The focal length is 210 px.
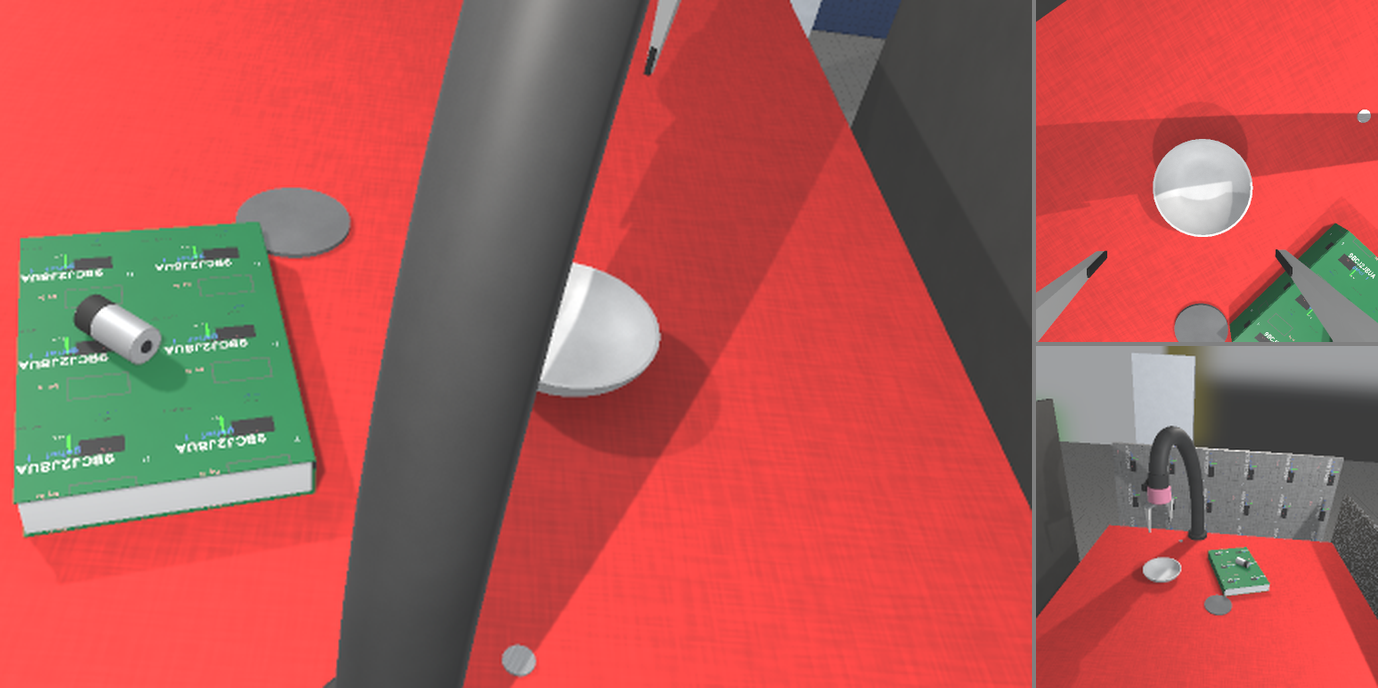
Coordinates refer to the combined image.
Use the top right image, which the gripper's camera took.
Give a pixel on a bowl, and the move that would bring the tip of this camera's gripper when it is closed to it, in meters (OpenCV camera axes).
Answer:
(1202,188), offset (0.002, -0.020, 0.201)

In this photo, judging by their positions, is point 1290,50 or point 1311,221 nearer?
point 1290,50

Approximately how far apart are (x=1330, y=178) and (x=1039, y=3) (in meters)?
0.694

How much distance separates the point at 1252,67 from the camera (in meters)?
0.303

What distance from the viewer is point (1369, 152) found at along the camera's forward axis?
0.320 metres

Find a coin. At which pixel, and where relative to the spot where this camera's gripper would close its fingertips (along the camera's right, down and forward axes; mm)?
(1364, 116), offset (238, -127, 194)

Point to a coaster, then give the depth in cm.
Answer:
(1201, 324), 34.7 cm

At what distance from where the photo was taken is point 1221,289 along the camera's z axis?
0.344 m

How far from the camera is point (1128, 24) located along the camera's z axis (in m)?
0.293

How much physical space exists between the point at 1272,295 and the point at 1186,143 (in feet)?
0.877

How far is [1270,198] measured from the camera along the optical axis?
1.072ft

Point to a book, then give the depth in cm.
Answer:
(1346,275), 31.0 cm

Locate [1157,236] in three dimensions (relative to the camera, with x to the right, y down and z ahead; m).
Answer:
(-0.080, 0.106, 0.332)

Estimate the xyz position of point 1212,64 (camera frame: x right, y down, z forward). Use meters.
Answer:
(0.008, -0.155, 0.302)

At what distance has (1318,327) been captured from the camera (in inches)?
12.60

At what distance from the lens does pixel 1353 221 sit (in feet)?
1.093

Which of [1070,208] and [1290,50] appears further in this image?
[1070,208]

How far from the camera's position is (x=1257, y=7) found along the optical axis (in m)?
0.294

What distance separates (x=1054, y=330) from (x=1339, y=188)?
1.741ft

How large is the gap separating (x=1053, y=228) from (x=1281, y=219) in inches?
14.46
